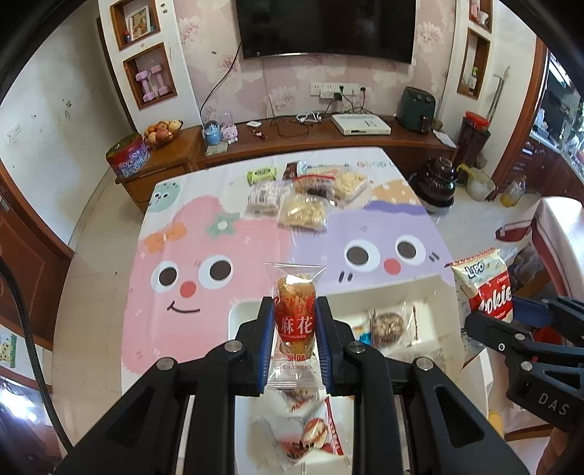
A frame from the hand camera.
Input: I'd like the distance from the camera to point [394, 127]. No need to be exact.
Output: ~124 cm.
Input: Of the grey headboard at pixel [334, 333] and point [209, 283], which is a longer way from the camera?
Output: This image doesn't seem to have a grey headboard in it.
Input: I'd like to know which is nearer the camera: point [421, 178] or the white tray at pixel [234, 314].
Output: The white tray at pixel [234, 314].
